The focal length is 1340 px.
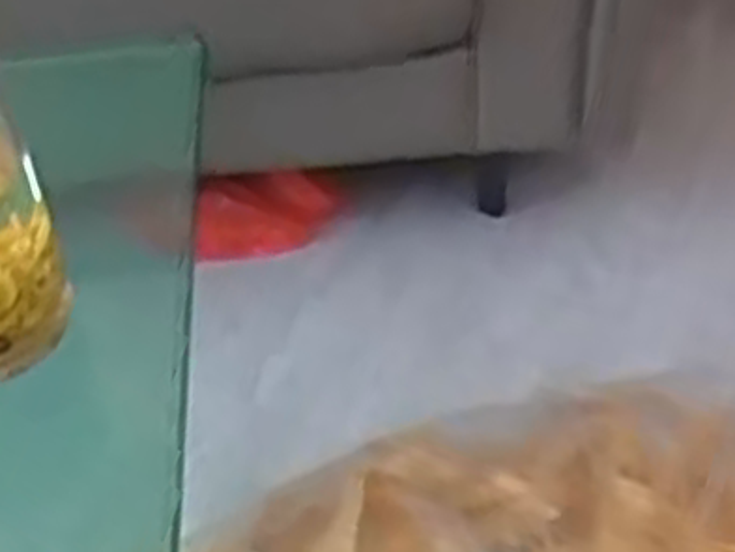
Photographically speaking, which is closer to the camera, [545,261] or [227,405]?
[227,405]

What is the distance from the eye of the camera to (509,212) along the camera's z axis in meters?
1.173

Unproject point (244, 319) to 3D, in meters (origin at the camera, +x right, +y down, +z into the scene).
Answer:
(-0.100, 0.035, 1.087)

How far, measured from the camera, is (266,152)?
1083 mm

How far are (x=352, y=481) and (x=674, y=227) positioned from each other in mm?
461

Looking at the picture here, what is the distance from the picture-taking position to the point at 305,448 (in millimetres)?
1026

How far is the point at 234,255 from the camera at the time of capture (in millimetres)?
1163

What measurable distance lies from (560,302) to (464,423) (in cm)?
25.4

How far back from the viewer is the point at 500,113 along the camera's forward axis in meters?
1.072

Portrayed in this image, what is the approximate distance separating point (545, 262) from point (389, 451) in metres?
0.318

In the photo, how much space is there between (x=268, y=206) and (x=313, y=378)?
0.172 m

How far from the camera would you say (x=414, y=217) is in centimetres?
116.9

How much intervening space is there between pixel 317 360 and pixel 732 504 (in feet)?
1.150

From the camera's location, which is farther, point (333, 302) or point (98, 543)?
point (333, 302)

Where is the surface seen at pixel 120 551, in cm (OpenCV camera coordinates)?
(-15.9, 17.7, 85.8)

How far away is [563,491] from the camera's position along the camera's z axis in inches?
34.96

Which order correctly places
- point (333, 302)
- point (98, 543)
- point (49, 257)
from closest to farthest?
1. point (49, 257)
2. point (98, 543)
3. point (333, 302)

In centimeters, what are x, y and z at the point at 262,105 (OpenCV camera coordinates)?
(-8.1, -13.1, 103.9)

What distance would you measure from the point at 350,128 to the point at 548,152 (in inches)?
7.15

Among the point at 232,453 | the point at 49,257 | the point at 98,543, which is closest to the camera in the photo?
the point at 49,257

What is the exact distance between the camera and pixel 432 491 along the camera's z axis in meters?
0.871

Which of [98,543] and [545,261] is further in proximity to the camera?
[545,261]

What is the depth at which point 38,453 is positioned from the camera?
0.835 m
